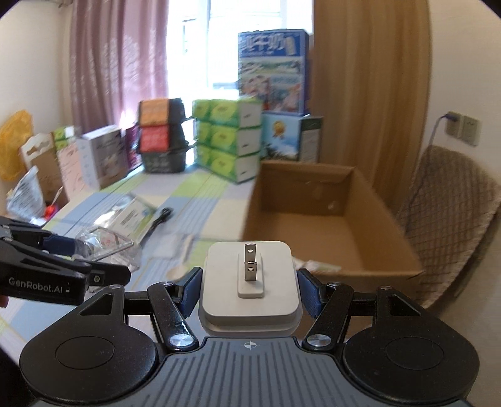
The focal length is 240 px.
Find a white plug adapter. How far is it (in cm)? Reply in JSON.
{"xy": [249, 294], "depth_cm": 11.1}
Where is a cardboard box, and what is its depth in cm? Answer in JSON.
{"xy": [103, 156], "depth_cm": 64.6}
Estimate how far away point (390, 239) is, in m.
0.298
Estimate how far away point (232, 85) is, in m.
1.646
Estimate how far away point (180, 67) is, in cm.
141.6
